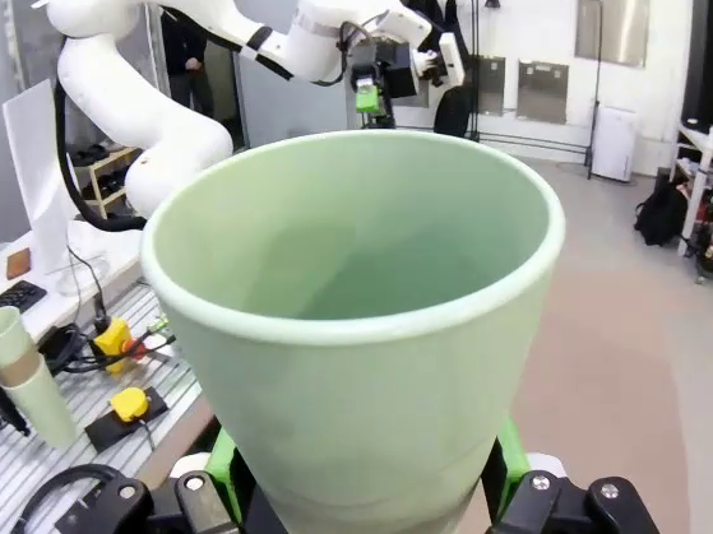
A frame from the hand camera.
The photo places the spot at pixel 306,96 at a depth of 3.9 m.
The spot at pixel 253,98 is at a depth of 4.1 m.
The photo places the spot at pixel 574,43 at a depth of 3.2 m.
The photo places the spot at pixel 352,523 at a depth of 0.1 m.
